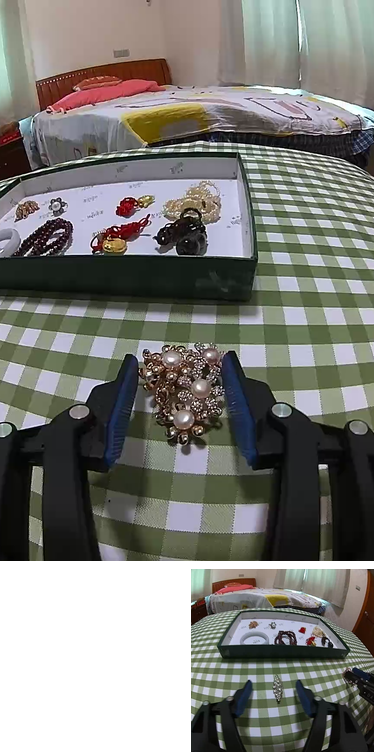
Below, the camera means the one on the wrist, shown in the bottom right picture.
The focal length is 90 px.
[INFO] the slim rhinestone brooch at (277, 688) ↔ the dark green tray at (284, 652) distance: 6.8 cm
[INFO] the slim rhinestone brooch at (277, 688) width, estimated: 1.5 cm
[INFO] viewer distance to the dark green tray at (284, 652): 16.2 cm
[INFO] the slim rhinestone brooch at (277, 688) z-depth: 12.6 cm
